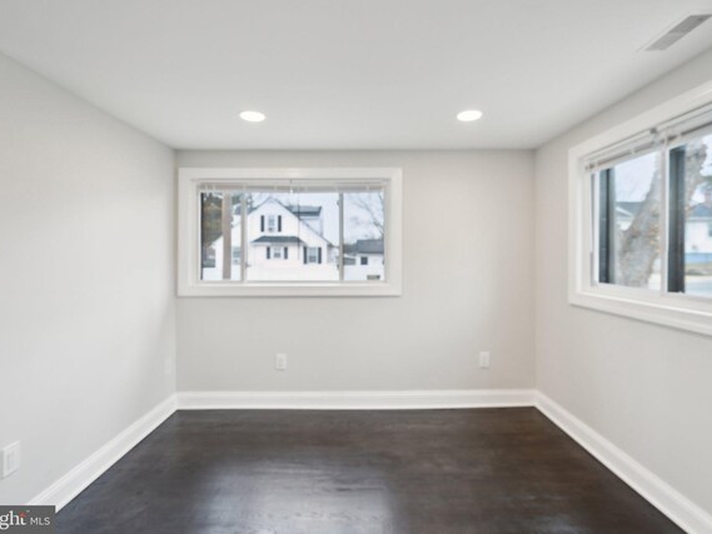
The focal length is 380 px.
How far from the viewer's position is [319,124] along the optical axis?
8.57 feet

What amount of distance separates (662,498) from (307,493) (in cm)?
183

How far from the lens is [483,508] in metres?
1.94

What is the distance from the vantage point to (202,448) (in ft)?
8.57

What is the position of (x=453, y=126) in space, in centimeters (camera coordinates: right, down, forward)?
(68, -98, 263)

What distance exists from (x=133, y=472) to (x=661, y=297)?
10.5ft

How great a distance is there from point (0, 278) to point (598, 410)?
10.9ft

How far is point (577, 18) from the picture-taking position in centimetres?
144

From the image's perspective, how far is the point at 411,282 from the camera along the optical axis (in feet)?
10.6

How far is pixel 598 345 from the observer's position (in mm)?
2408

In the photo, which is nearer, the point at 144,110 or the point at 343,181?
the point at 144,110

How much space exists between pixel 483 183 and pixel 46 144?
9.57ft

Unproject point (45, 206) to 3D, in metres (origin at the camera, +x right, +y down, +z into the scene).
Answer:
(-1.56, -0.30, 1.98)

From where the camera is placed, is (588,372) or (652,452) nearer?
(652,452)

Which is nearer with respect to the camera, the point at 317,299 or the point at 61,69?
the point at 61,69

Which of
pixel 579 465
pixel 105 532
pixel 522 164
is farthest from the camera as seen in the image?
pixel 522 164

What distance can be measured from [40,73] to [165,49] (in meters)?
0.74

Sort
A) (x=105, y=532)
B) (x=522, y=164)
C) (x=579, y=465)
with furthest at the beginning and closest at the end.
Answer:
(x=522, y=164), (x=579, y=465), (x=105, y=532)

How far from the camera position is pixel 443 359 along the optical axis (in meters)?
3.23

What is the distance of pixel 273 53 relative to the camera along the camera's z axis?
173cm

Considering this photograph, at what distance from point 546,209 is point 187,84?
2673mm

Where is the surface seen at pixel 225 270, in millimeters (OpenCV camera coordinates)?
(-1135, 33, 3385)

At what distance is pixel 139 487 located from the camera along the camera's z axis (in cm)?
219
